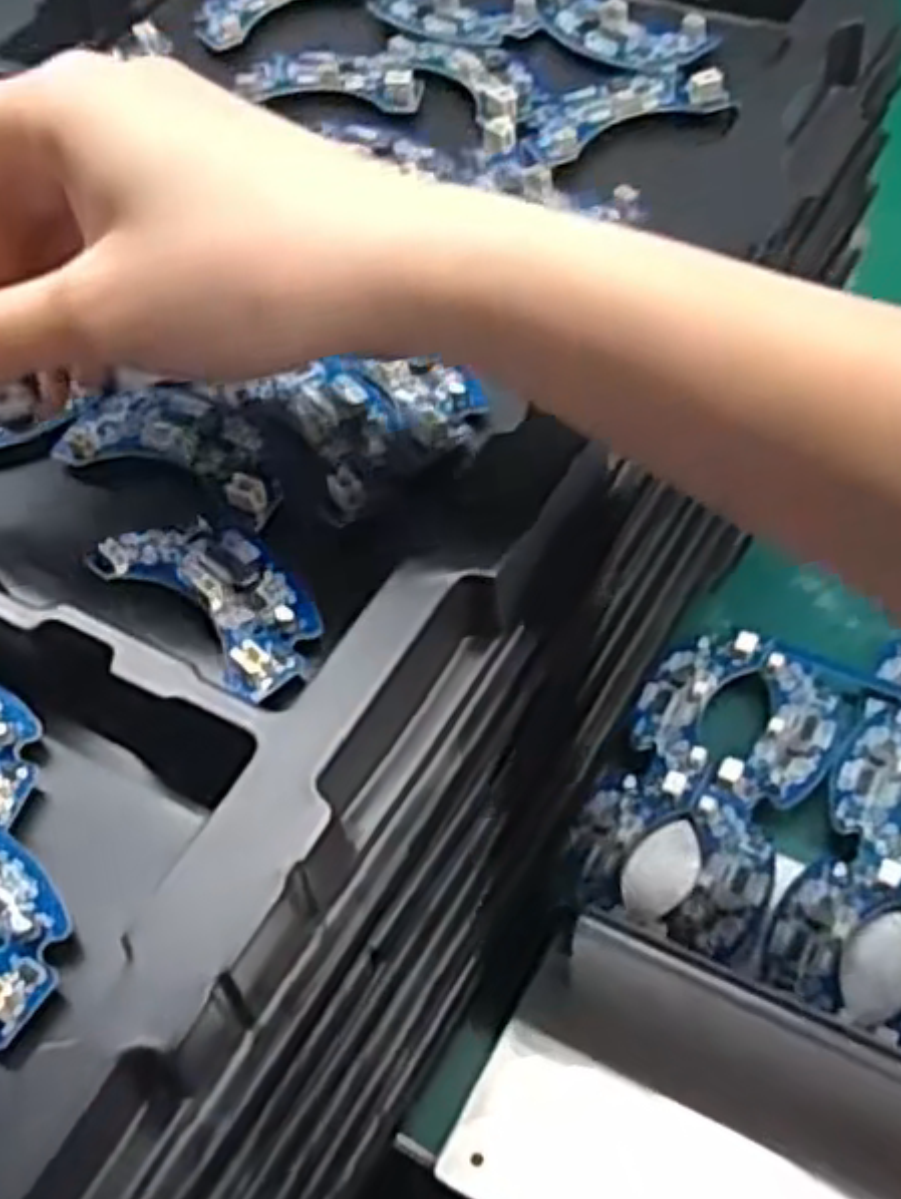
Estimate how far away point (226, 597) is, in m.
0.300
